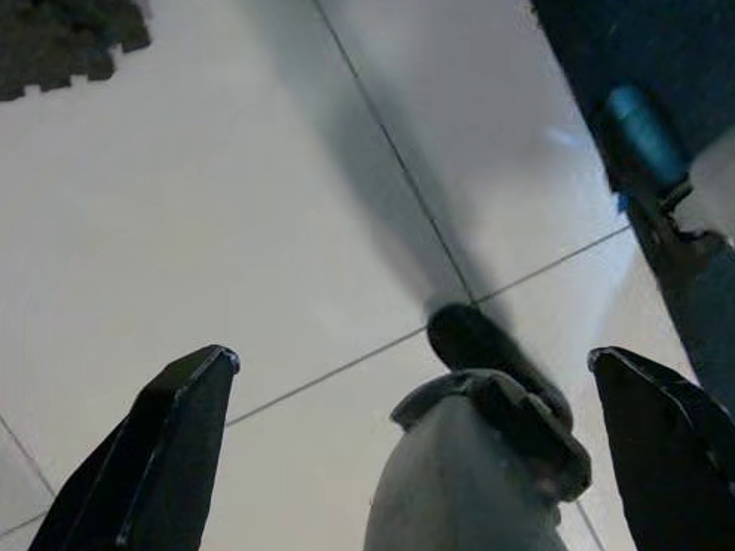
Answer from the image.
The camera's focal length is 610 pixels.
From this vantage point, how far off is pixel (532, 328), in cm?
64.9 cm
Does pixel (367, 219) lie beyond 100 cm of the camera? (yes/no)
no
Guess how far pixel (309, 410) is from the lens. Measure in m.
0.673 m
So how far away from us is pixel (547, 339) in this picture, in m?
0.650 m
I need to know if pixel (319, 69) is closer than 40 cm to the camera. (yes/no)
no
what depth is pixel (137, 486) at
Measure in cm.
7.1 cm
